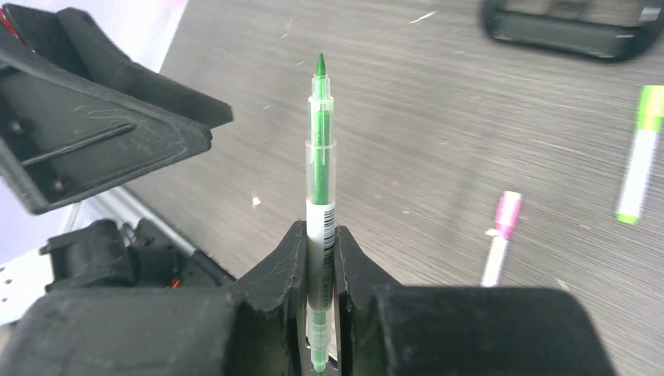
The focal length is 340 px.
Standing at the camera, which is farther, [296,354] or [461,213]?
[461,213]

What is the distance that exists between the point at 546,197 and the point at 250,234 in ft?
1.07

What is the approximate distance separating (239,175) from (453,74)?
0.29 metres

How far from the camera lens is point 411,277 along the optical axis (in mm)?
332

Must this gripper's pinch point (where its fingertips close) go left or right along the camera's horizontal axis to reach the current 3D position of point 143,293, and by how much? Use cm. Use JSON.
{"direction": "left", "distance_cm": 1.6}

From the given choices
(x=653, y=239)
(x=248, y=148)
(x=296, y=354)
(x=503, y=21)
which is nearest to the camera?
(x=296, y=354)

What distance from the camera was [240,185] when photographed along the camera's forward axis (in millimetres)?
457

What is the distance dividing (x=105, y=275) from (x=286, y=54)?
0.34m

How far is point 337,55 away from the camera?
0.41 metres

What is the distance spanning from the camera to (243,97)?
480mm

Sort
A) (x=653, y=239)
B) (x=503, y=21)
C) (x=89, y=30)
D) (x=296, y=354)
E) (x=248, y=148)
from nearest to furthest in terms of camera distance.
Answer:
(x=296, y=354) → (x=89, y=30) → (x=653, y=239) → (x=503, y=21) → (x=248, y=148)

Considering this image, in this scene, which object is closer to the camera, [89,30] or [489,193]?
[89,30]

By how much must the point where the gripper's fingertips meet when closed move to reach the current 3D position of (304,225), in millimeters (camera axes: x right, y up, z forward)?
(-7, 4, -6)

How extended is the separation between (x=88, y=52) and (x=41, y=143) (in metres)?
0.10

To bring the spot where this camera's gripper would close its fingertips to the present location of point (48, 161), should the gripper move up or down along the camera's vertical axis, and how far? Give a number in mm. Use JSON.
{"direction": "up", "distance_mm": 32}

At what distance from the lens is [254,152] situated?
1.491 feet

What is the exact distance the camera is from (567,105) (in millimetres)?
292

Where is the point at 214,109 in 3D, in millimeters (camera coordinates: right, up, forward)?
(-81, 59, 242)

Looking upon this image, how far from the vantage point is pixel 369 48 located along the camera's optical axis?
0.40 m

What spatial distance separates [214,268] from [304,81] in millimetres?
273

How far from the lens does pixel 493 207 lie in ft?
1.01

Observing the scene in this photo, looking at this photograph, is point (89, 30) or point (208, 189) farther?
point (208, 189)

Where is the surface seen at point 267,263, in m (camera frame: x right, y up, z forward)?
(-0.018, -0.021, 0.099)

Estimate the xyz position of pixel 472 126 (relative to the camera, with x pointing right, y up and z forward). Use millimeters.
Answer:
(140, 64, 327)

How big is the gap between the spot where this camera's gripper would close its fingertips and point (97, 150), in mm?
117

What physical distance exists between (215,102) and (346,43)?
23.0 cm

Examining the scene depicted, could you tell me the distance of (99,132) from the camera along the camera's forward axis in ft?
0.53
